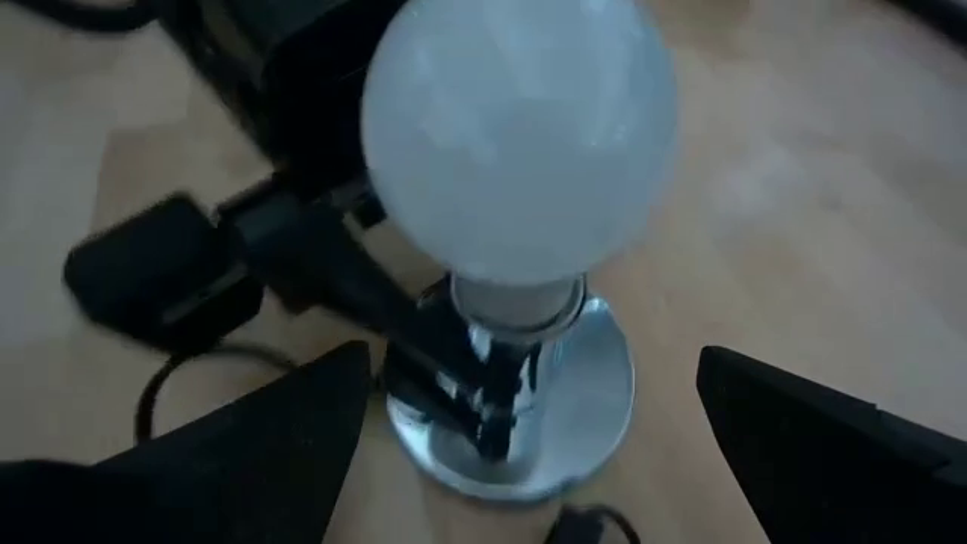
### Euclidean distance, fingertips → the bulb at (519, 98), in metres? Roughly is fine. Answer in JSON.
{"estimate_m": 0.06}

